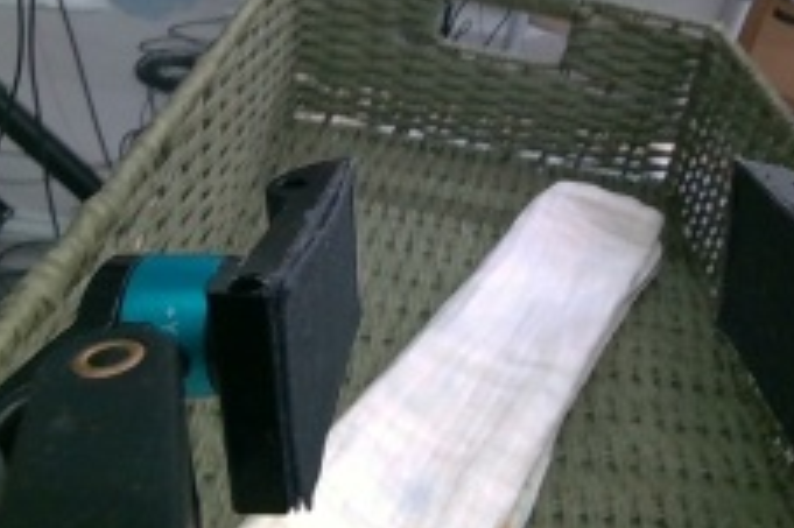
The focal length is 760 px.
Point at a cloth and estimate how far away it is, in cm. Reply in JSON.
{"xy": [438, 442], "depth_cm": 27.4}
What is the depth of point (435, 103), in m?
0.482
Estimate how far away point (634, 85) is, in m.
0.473
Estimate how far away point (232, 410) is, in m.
0.074
